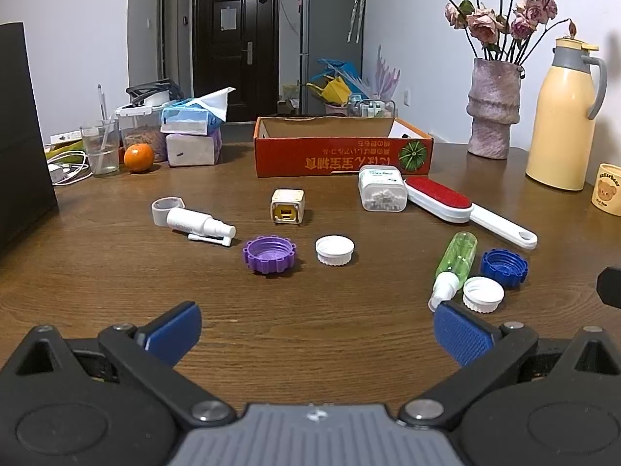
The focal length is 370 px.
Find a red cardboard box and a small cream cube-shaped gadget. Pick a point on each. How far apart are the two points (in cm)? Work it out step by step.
Red cardboard box: at (291, 147), depth ~ 63.0 cm
Small cream cube-shaped gadget: at (286, 202), depth ~ 47.0 cm
Gap in the image plane ~ 10.1 cm
Depth gap = 63.0 - 47.0 = 16.0 cm
Distance = sqrt(gap in the image plane**2 + depth gap**2) = sqrt(10.1**2 + 16.0**2) = 18.9 cm
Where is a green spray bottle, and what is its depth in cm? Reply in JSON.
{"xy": [455, 266], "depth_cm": 34.5}
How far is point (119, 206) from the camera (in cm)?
52.8
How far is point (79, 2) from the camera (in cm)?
214.9
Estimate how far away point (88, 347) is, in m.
0.082
